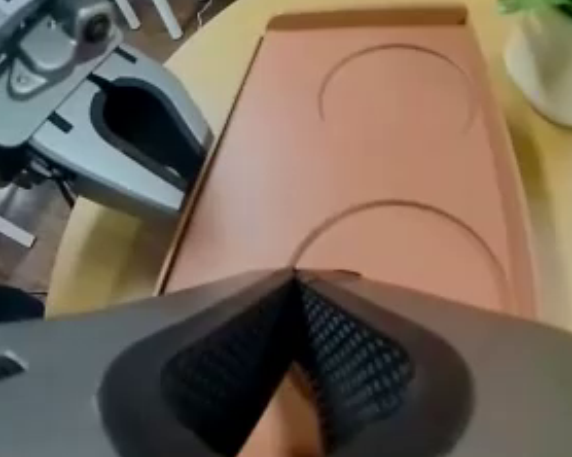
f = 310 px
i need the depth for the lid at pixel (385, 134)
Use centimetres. About 12.9 centimetres from the camera.
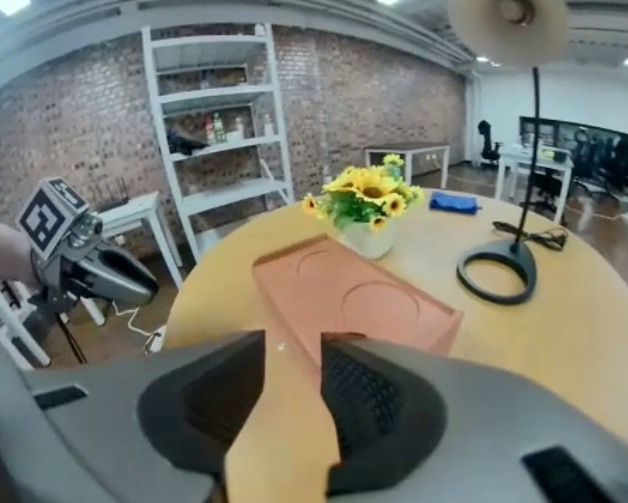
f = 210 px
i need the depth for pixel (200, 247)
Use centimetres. About 175.1 centimetres from the camera.
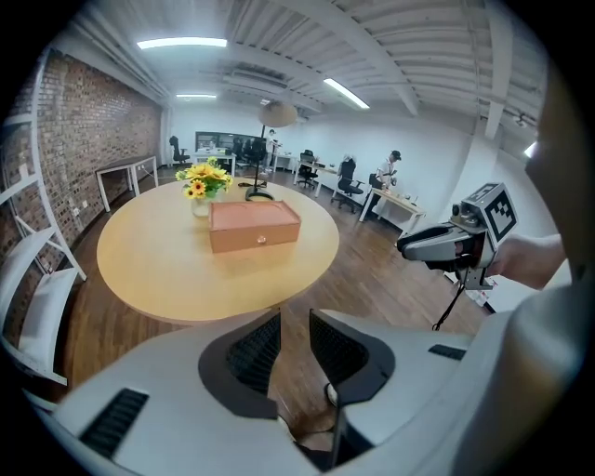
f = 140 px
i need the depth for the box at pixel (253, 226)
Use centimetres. About 32.8 centimetres from the camera.
